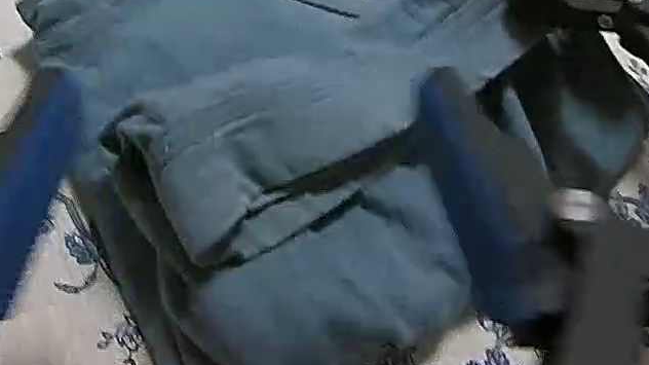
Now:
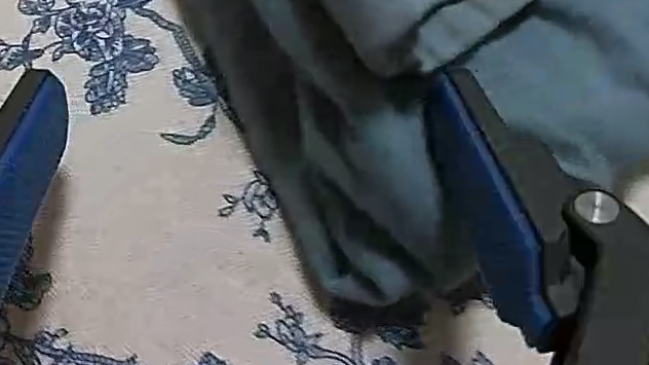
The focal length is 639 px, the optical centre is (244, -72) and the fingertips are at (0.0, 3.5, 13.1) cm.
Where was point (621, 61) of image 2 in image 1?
[427, 244]
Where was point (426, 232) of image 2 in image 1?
out of view
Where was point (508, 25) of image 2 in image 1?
[329, 216]
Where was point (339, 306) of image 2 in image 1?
out of view
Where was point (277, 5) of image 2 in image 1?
[136, 206]
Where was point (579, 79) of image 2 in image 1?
[387, 260]
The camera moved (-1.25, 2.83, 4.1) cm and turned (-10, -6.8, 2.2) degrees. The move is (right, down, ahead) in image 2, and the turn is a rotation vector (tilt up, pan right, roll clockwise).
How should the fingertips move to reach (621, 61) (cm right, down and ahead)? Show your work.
Match in image 1: (427, 244)
Lens distortion: too large to triangulate
Depth ≈ 12.0 cm
Right of the camera ≈ 8.3 cm
Down from the camera ≈ 2.9 cm
Offset = (right, down, depth) - fingertips = (8.3, 2.9, 12.0) - (0.0, 3.5, 13.1) = (8.3, -0.6, -1.1) cm
If I closed now, would that point be between the fingertips? no
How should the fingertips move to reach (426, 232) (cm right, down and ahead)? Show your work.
Match in image 1: out of view, so can't triangulate
Depth ≈ 10.0 cm
Right of the camera ≈ 3.2 cm
Down from the camera ≈ 5.3 cm
Offset = (right, down, depth) - fingertips = (3.2, 5.3, 10.0) - (0.0, 3.5, 13.1) = (3.2, 1.8, -3.1) cm
If I closed now, would that point be between the fingertips? maybe
